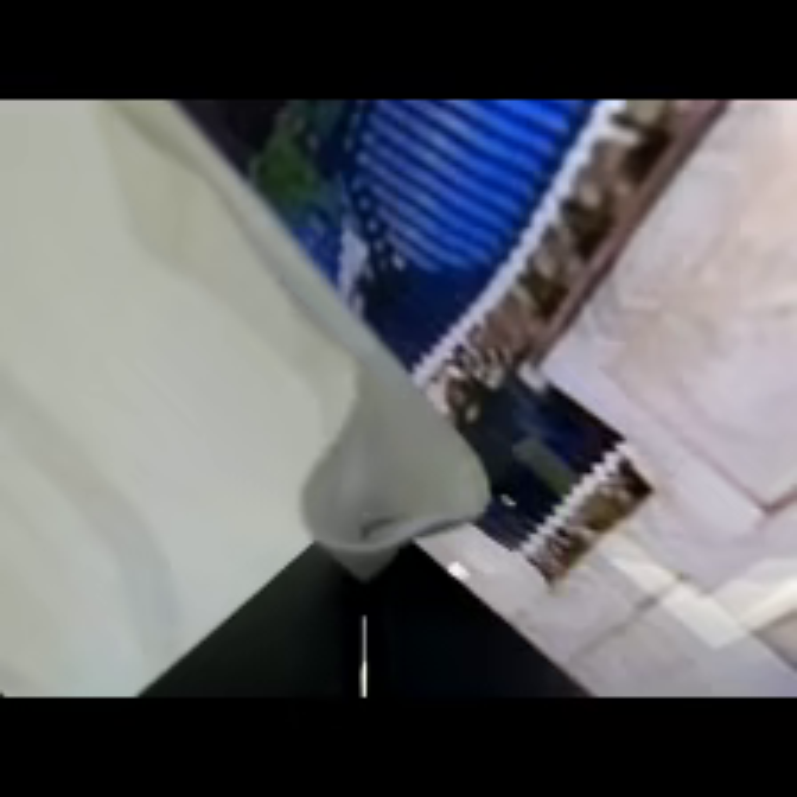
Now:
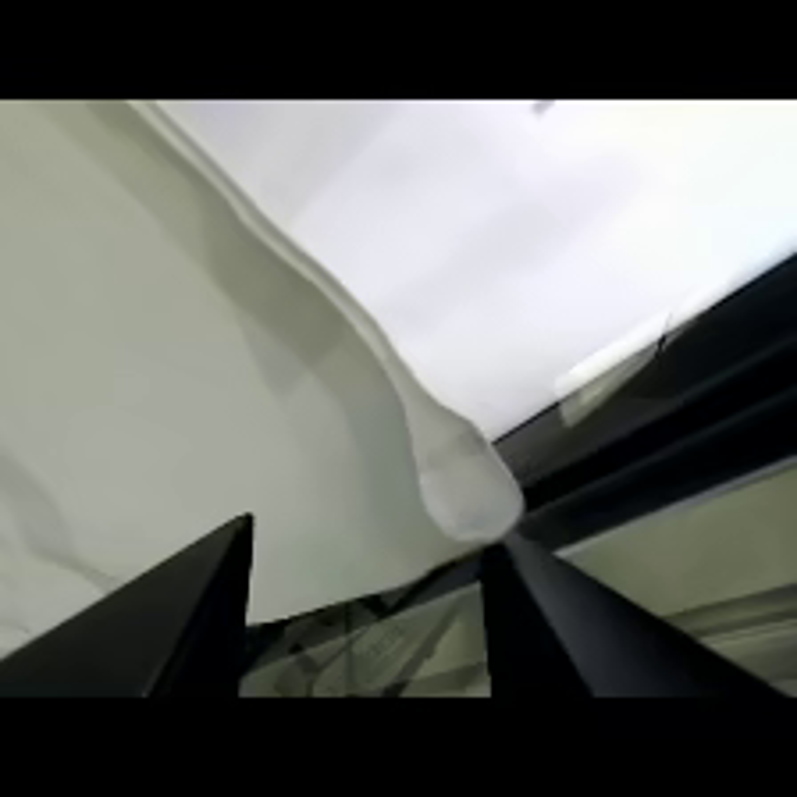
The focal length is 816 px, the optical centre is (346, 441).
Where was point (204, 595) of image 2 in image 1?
on the gripper
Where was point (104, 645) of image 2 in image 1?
on the gripper
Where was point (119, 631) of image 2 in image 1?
on the gripper
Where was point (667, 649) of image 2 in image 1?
on the gripper
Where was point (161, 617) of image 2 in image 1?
on the gripper
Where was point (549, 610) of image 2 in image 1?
on the gripper
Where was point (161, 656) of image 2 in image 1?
on the gripper
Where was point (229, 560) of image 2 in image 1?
on the gripper
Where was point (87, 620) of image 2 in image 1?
on the gripper
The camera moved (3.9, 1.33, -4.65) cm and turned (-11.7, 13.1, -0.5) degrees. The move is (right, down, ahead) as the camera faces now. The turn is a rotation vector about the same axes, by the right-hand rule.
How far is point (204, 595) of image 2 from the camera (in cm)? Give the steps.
Same point in image 1: it moves with the camera, so can't triangulate
Depth by eye ≈ 13.0 cm
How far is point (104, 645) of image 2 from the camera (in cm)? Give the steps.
Same point in image 1: it moves with the camera, so can't triangulate
Depth by eye ≈ 10.8 cm
